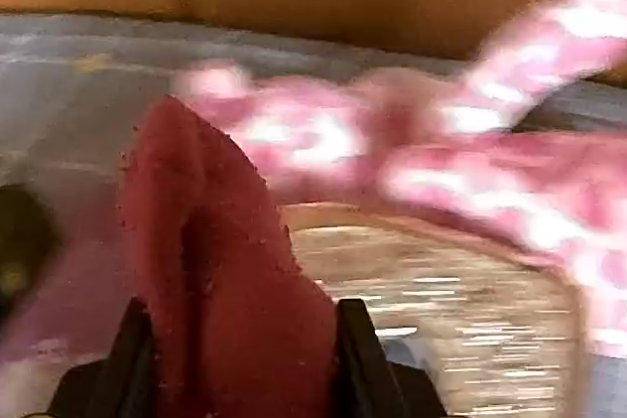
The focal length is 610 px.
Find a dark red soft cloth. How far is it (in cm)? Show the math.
Pixel: (224, 334)
Endpoints: (150, 324), (337, 312)
Span in pixels = sqrt((337 - 150)^2 + (324 - 312)^2) = 187 px
True span ≈ 3.4 cm
Depth = focal length * true span / span in pixels = 610 * 3.4 / 187 = 11.1 cm
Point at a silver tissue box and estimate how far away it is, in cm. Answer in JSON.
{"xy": [457, 304], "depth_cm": 16.8}
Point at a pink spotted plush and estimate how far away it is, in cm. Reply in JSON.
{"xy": [557, 155], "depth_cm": 20.1}
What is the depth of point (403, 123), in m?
0.243
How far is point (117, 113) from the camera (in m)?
0.435
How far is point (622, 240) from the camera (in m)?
0.173
